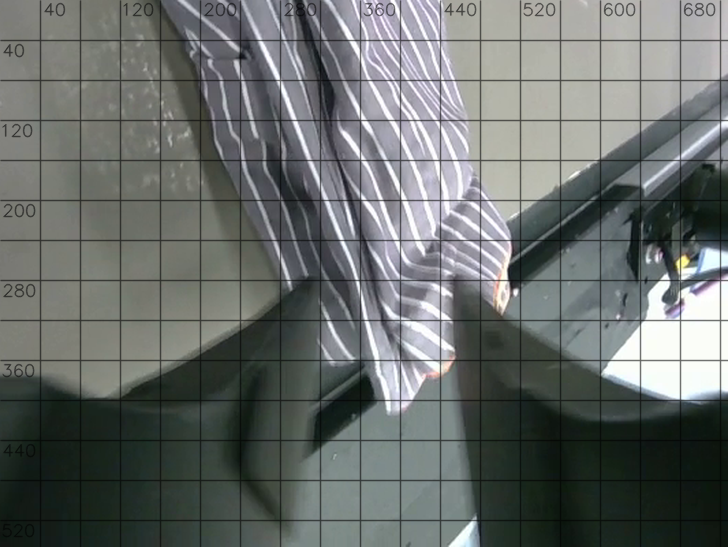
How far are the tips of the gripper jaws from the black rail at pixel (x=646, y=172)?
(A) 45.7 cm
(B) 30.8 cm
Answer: B
